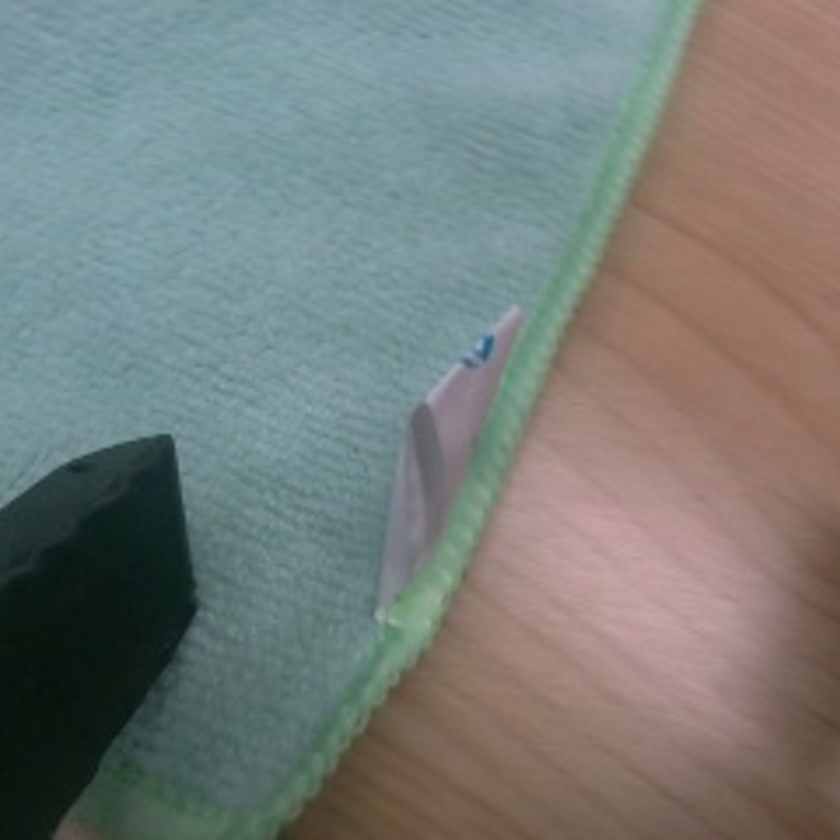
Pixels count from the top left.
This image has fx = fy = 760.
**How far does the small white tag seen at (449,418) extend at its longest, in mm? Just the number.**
39

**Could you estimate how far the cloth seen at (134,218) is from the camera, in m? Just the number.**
0.11

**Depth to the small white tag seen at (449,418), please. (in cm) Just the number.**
11

